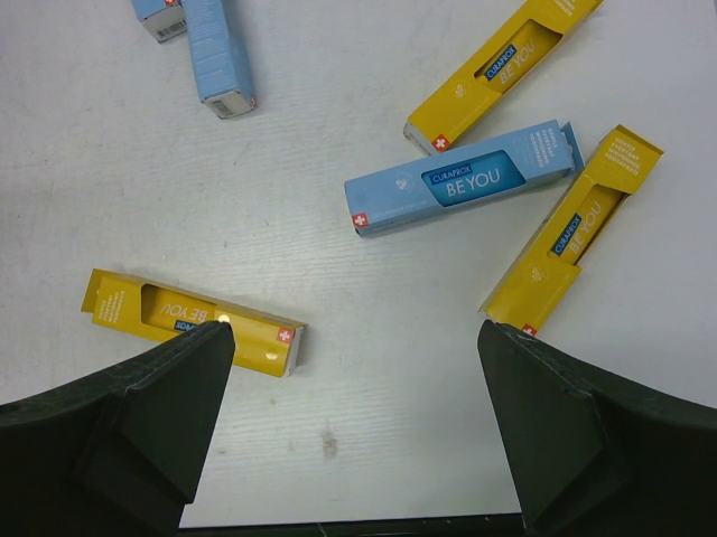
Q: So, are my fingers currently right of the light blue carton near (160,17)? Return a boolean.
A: True
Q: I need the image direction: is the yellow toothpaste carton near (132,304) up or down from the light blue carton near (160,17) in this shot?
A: Down.
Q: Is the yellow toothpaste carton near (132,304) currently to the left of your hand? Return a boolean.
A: True
